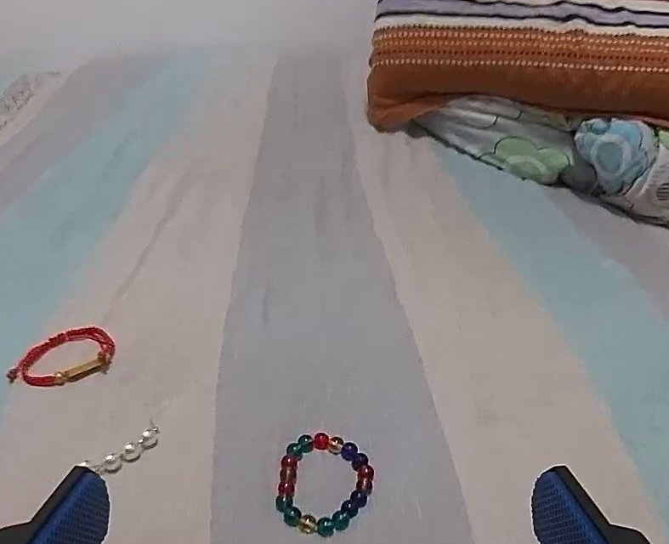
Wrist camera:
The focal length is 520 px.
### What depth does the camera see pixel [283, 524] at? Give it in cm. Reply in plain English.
The depth of pixel [283, 524] is 25.9cm.

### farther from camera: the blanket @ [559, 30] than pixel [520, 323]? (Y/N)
Y

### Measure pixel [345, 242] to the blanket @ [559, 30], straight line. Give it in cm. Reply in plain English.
The direct distance between pixel [345, 242] and the blanket @ [559, 30] works out to 50.8cm.

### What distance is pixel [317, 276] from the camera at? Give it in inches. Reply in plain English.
Pixel [317, 276] sits 18.5in from the camera.

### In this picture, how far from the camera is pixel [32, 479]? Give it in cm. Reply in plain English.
The distance from the camera to pixel [32, 479] is 25.3cm.

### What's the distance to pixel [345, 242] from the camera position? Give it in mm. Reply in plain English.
Measured from the camera, pixel [345, 242] is 536mm away.

